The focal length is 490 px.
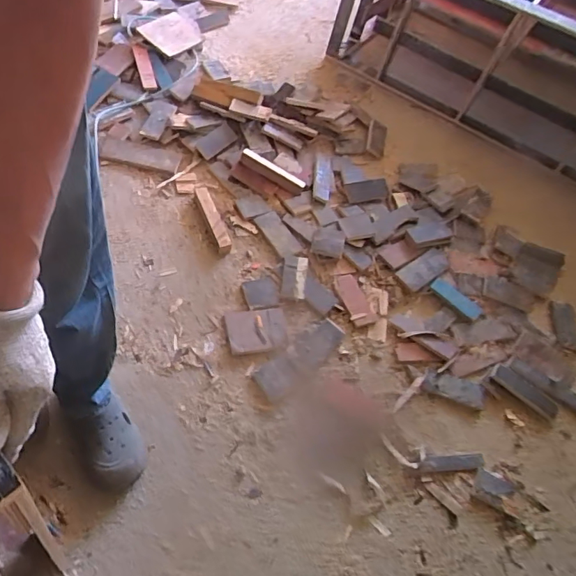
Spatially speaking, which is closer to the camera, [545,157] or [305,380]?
[305,380]

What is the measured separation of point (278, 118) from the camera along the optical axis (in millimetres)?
1634

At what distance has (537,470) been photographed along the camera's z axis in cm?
116.3

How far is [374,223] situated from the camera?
1.473 meters

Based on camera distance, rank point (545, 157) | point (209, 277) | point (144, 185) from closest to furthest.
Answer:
point (209, 277) → point (144, 185) → point (545, 157)

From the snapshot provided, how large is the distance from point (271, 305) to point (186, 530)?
1.822ft

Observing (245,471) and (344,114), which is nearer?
(245,471)

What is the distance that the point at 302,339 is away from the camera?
1224 mm

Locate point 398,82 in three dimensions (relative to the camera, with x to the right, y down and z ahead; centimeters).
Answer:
(40.3, -77.4, 193.8)

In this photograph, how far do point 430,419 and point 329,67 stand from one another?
4.324 ft

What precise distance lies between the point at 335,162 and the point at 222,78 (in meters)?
0.513

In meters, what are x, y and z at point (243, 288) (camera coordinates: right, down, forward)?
(-0.124, 0.000, 1.302)

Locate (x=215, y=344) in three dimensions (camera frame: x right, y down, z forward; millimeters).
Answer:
(-181, 138, 1189)

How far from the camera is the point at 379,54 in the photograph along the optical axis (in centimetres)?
187.7

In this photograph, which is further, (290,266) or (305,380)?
(290,266)

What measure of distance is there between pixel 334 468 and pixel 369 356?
0.967ft

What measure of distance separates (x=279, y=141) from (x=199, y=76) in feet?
1.363

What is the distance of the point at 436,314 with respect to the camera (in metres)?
1.344

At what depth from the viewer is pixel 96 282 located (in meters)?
0.744

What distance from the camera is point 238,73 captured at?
182.8cm

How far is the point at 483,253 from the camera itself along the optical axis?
1.538 metres

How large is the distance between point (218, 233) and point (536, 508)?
967mm

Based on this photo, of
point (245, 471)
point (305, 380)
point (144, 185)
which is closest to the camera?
point (245, 471)
